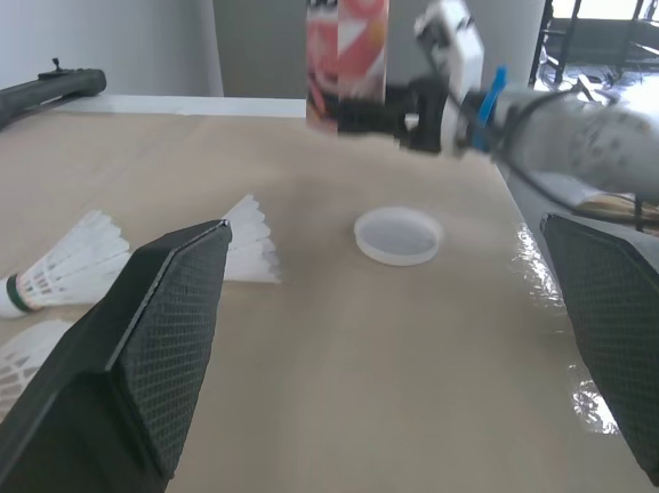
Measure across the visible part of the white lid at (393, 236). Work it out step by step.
Real size: about 7.1 cm
Edge pixels: (355, 236), (442, 236)
Size in pixels = 442 - 355 = 87 px
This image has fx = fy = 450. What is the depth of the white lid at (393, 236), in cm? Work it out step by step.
Depth = focal length * real size / size in pixels = 450 * 7.1 / 87 = 36.7 cm
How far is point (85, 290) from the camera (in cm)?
27.4
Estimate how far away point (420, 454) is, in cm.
21.3
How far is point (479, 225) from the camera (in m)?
0.392
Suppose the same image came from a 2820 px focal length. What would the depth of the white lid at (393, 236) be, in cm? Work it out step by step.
Depth = focal length * real size / size in pixels = 2820 * 7.1 / 87 = 230.1 cm
